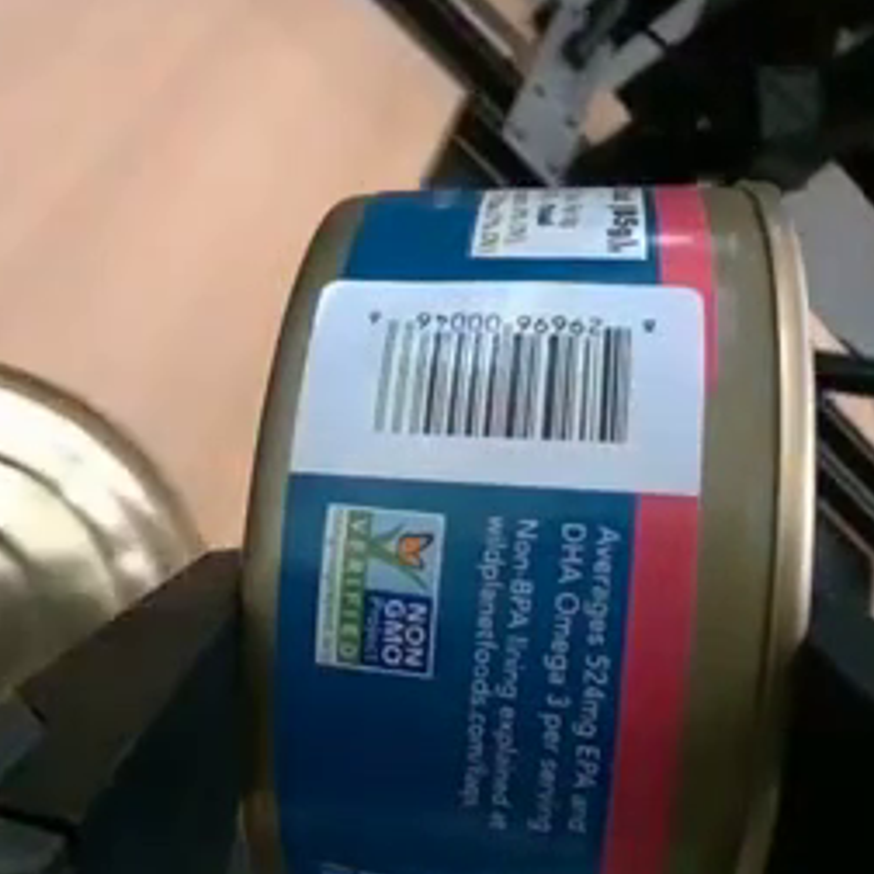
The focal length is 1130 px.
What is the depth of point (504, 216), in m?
0.103
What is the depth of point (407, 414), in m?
0.091
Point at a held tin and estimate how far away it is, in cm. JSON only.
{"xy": [521, 587], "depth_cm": 8.6}
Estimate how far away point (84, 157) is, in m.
0.316
